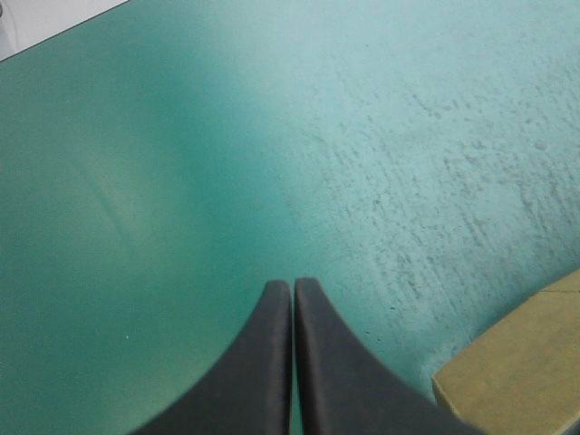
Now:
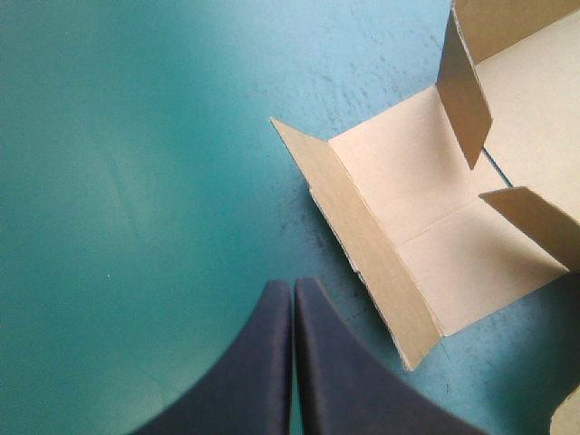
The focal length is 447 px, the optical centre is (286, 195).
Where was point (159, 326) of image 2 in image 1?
[177, 386]
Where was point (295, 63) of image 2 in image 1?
[289, 125]
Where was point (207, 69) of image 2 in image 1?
[207, 133]
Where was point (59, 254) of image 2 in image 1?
[79, 319]
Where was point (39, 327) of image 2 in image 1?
[66, 391]
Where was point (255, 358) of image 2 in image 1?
on the gripper
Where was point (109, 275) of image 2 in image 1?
[127, 339]
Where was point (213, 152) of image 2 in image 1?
[217, 215]
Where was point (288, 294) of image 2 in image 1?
on the gripper
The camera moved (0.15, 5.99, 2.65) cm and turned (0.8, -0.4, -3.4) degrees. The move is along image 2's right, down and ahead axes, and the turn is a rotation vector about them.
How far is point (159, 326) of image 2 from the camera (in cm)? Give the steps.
Same point in image 1: (177, 386)
Lens distortion: small
Without the rotation = (177, 386) rotated by (-0.8, 0.4, 3.4) degrees = (168, 386)
Shift in y = 386 − 326 = 60 px
Pixels from centre = 386 − 195 = 191 px
Depth = (focal length × move down − pixels from centre × move ahead) ÷ shift = (447 × 5.99 − 191 × 2.65) ÷ 60 = (2677.53 − 506.15) ÷ 60 = 2171.38 ÷ 60 = 36.2 cm
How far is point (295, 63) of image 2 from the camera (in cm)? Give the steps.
Same point in image 1: (289, 125)
Lens distortion: small
Without the rotation = (289, 125) rotated by (-0.8, 0.4, 3.4) degrees = (296, 132)
Shift in y = 132 − 63 = 69 px
Pixels from centre = 132 − 195 = -63 px
Depth = (focal length × move down − pixels from centre × move ahead) ÷ shift = (447 × 5.99 − (-63) × 2.65) ÷ 69 = (2677.53 − (-166.95)) ÷ 69 = 2844.48 ÷ 69 = 41.2 cm
